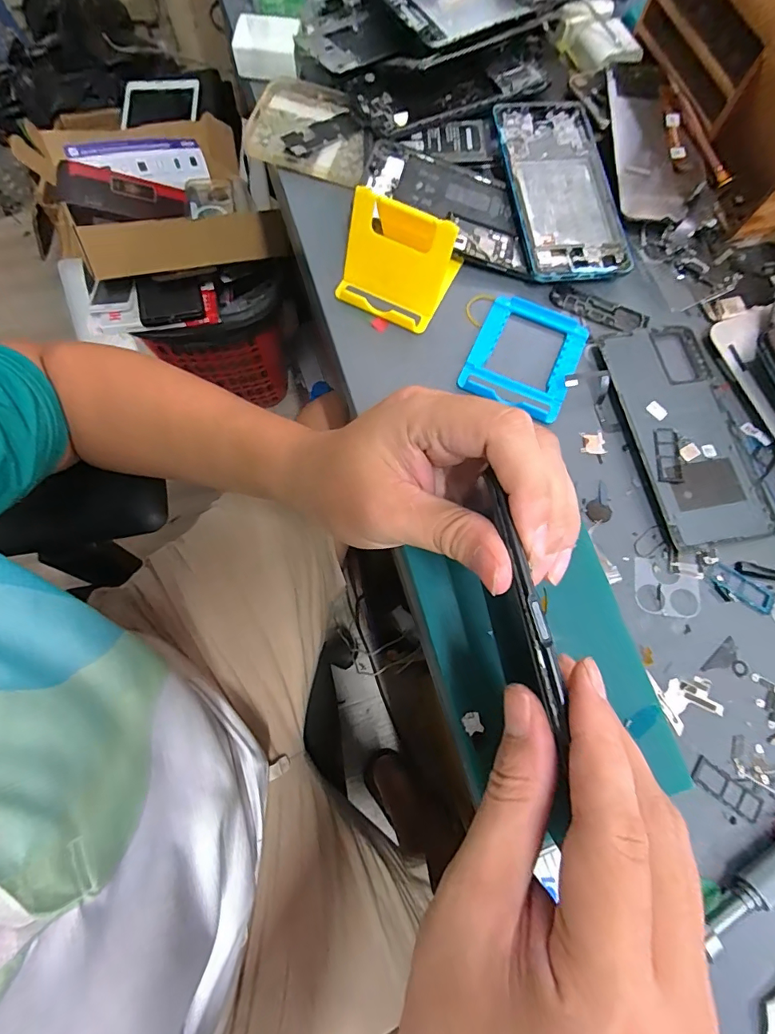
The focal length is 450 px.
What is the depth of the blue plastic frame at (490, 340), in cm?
31.4
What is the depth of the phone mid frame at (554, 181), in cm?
34.1
